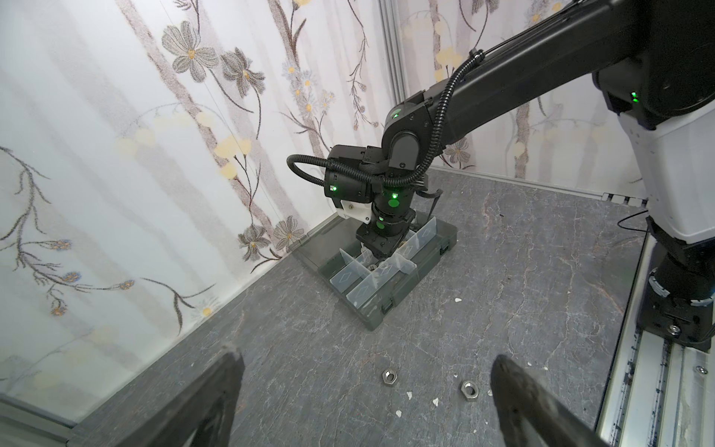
To line up on the silver nut @ 470,390, the camera view shows the gripper should go down.
Moving straight along its axis, the tool tip reaches the level of the silver nut @ 470,390 after 17.1 centimetres.
